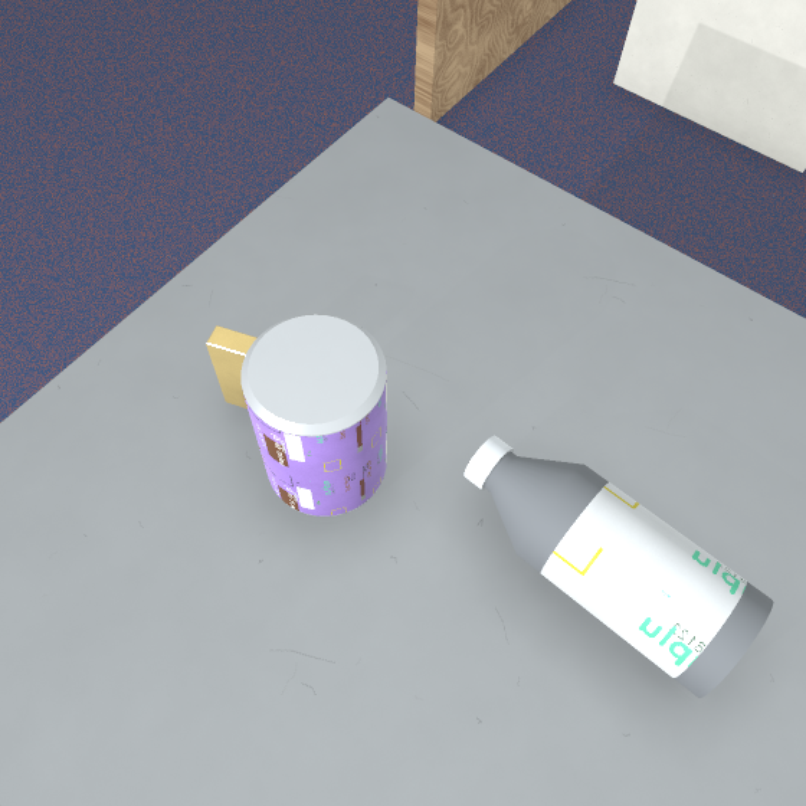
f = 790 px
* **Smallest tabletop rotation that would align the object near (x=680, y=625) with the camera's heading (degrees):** 51°
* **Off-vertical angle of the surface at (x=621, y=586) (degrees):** 47°
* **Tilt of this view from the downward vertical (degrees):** 31°
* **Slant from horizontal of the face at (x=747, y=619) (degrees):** 4°
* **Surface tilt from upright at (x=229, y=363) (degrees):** 0°
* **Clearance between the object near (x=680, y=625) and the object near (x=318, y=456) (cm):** 4.8cm
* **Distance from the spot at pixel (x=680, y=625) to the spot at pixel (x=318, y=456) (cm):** 19.8cm
